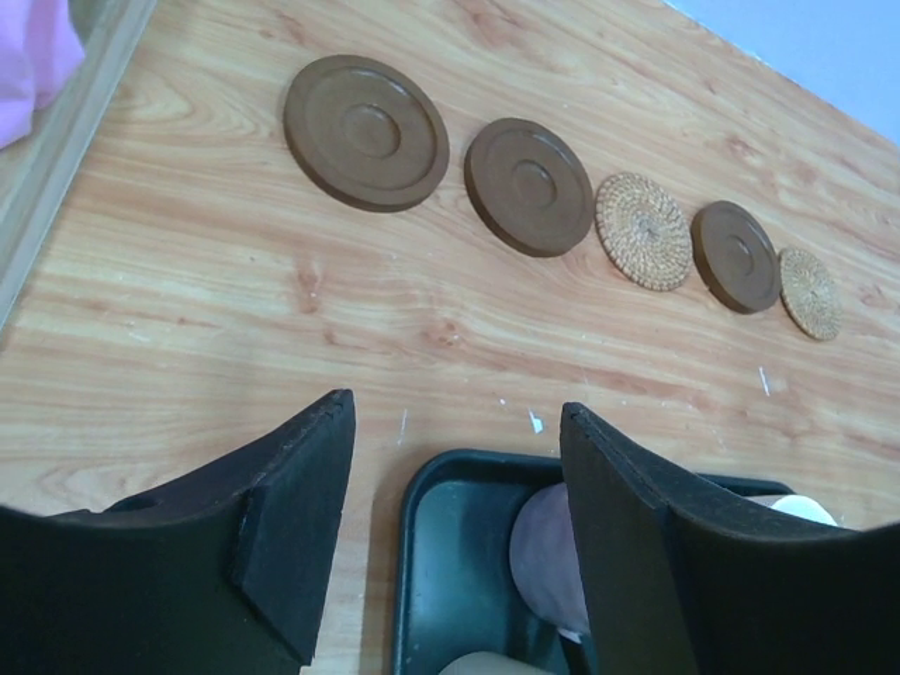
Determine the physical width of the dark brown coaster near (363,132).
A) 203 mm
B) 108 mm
B)
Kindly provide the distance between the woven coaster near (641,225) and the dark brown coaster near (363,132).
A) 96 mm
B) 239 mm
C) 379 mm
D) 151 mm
B)
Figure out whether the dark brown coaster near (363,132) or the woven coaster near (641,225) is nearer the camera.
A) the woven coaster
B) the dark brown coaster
B)
